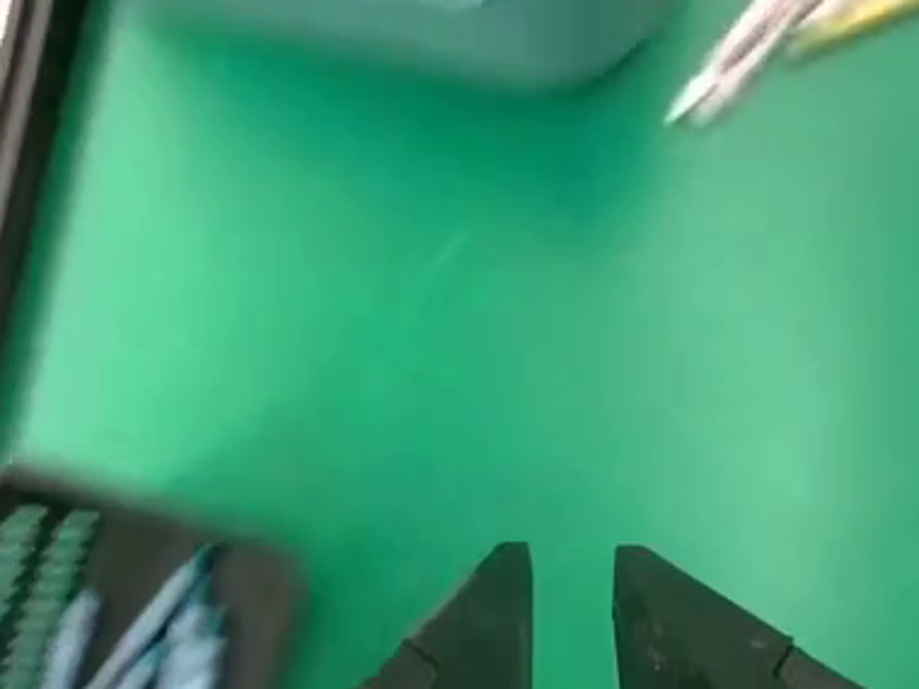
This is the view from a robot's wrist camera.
> If the gripper moves 4 inches in the direction it points, is it still short of the black basket at (85, 632), or not?
Yes.
> Operator question: how far should I jog the arm left/right and up/down to center on the black basket at (85, 632)? I need it in inches.
Jog 6.6 inches to the left and 4.4 inches down.
